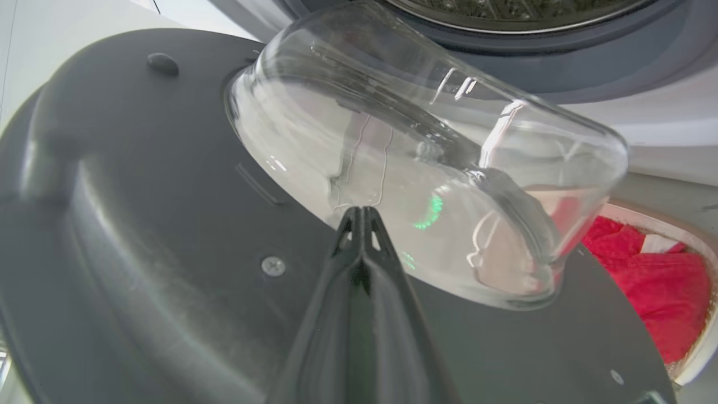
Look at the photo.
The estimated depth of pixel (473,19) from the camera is 376 mm.
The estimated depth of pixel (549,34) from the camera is 302 mm.
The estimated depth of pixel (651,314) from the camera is 373 mm.
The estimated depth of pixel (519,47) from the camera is 327 mm.
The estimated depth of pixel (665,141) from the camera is 269 mm.
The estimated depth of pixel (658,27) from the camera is 187 mm.
